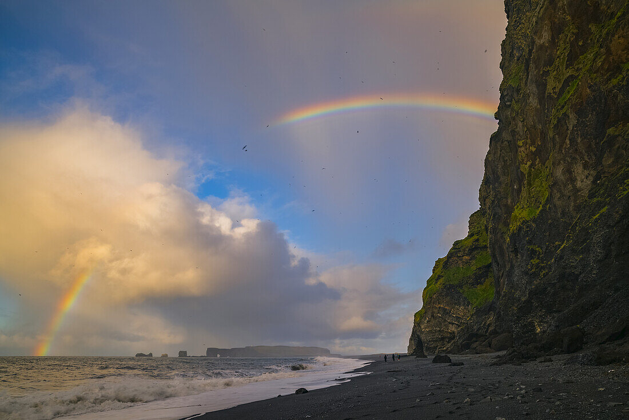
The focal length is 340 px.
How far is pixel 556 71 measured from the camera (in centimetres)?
2969

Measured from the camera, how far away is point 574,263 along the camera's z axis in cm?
2159

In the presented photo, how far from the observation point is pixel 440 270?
6688cm

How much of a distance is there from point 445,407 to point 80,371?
62050 millimetres

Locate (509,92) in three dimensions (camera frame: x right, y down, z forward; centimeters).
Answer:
(2348, -1417, 4134)

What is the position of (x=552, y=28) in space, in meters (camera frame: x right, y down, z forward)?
(20.95, -15.92, 30.16)

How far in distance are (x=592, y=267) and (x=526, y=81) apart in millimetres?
24095

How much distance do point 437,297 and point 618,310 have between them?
1789 inches

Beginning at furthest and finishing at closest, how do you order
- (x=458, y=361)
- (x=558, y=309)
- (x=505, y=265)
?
(x=505, y=265) → (x=458, y=361) → (x=558, y=309)

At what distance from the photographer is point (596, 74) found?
24594mm

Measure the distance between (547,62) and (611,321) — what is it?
82.6 feet

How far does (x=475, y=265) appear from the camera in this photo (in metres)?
59.0

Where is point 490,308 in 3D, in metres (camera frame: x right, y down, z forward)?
(25.26, 14.09, 49.25)

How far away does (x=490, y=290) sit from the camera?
53.8 m

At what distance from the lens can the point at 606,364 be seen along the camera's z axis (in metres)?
11.4

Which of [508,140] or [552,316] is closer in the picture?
[552,316]

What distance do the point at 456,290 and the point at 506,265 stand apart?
58.5 feet

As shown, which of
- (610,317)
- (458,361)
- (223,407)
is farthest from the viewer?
(458,361)

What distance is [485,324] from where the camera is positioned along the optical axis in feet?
157

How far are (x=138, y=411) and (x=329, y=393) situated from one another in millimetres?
7906

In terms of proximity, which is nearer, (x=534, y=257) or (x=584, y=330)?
(x=584, y=330)

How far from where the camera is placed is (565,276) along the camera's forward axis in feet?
71.6

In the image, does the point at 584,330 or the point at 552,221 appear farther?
the point at 552,221
